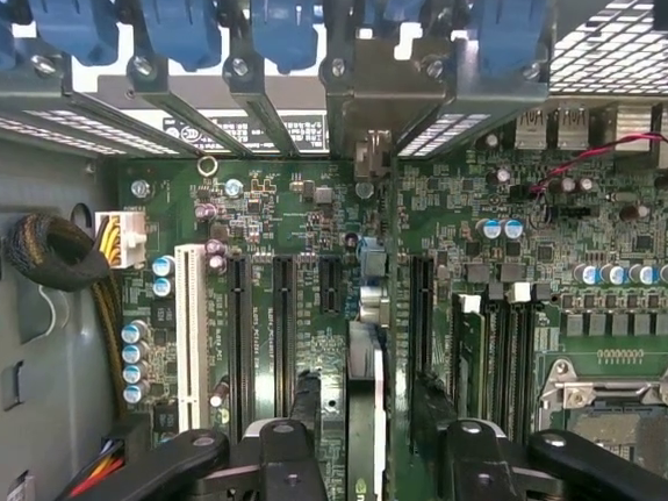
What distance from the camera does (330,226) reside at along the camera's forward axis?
0.676ft

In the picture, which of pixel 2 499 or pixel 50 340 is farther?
pixel 50 340

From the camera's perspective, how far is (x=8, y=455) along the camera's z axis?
150mm

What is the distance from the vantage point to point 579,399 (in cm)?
21.0

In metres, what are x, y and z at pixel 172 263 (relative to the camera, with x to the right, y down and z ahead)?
(-0.072, 0.006, 0.204)

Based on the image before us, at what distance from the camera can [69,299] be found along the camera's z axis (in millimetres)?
175

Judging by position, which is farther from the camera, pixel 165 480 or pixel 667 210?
pixel 667 210

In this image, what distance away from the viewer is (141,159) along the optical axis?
7.99 inches

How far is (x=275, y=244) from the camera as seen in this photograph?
207 mm

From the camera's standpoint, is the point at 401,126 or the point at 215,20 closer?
the point at 215,20

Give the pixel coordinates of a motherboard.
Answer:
(321, 219)

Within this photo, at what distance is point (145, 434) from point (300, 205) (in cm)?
12.3

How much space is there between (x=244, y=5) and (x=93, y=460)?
0.593ft

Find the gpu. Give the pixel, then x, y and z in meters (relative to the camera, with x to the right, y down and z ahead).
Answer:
(366, 428), at (0.010, 0.054, 0.138)

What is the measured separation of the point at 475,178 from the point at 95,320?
7.05 inches

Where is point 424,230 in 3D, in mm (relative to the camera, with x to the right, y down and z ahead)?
(41, -9, 206)

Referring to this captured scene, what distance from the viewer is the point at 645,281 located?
0.655ft

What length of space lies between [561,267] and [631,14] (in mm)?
129

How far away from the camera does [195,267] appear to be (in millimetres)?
195
